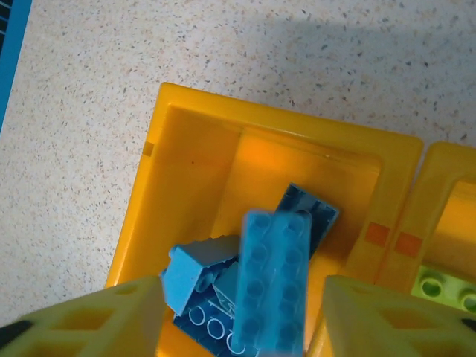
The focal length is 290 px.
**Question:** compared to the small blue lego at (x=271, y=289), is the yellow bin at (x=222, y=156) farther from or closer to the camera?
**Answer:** farther

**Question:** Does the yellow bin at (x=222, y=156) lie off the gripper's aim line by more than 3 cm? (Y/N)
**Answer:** N

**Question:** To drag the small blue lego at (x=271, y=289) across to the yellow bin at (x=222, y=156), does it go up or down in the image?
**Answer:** up

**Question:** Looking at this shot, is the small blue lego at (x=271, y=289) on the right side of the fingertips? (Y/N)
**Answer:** Y

